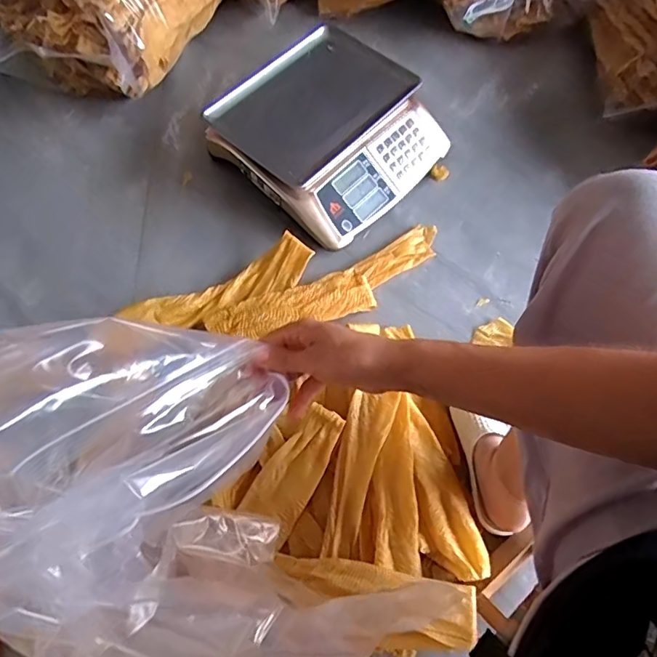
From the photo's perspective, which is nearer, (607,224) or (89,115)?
(607,224)

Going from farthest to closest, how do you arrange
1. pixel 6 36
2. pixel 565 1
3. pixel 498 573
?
pixel 565 1, pixel 6 36, pixel 498 573

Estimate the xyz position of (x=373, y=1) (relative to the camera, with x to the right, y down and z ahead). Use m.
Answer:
(0.095, -0.681, 1.052)

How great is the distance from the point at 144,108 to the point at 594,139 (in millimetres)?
892

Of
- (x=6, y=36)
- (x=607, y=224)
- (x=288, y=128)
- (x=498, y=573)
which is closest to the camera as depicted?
(x=607, y=224)

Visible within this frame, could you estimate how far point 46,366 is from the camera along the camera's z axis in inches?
12.14

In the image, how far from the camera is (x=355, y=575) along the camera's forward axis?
601 mm

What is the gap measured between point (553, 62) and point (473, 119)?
0.25 meters

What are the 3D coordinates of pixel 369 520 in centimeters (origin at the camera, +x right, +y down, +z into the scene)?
(5.3, 24.5, 64.5)

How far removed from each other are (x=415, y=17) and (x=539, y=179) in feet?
1.52

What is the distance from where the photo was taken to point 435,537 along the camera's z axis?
640 millimetres

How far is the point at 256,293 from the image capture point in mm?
818

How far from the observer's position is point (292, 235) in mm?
824

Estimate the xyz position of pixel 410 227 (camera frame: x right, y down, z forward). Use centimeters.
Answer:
(14.7, -17.9, 89.7)

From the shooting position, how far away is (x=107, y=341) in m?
0.35

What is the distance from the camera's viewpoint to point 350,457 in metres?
0.67

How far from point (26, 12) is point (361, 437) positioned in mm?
937

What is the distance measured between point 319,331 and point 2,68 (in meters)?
1.04

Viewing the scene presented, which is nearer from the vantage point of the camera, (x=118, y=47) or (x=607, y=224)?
(x=607, y=224)

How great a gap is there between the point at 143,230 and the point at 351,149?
15.14 inches

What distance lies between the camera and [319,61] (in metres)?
0.95

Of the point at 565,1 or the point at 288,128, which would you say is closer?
the point at 288,128

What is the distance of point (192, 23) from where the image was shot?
1.03 metres
